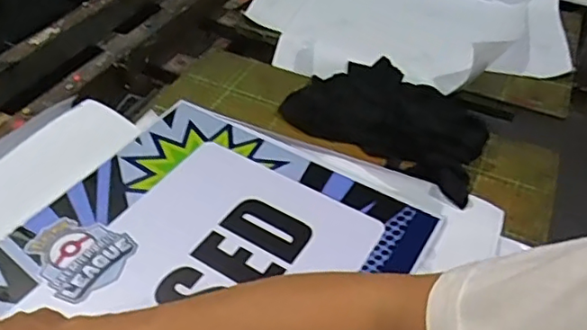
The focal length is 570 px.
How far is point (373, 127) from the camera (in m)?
0.865
